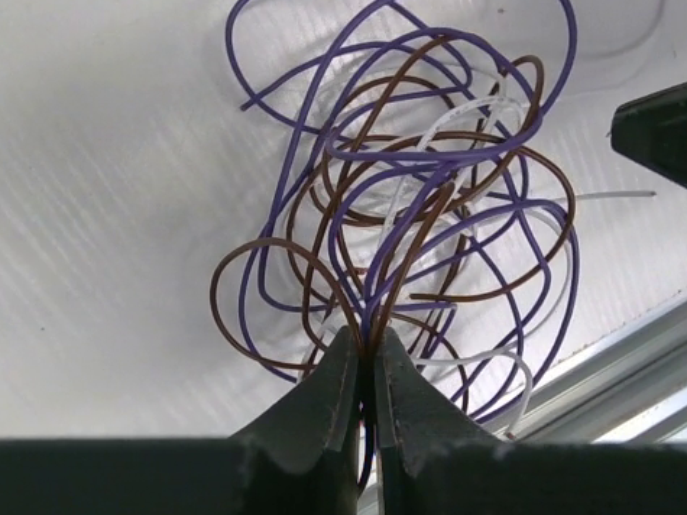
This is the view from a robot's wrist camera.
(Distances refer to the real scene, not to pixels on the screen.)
Q: distance between point <590, 404> and point <81, 362>? Answer in a sentence.
A: Measured in 3D, the distance from point <590, 404> to point <81, 362> is 0.188 m.
Q: distance between point <391, 200> and point <638, 196>? Answer in a sentence.
A: Measured in 3D, the distance from point <391, 200> to point <638, 196> is 0.091 m.
Q: distance between point <593, 112> and point <619, 363>? Answer in a sentence.
A: Measured in 3D, the distance from point <593, 112> to point <619, 363> is 0.098 m.
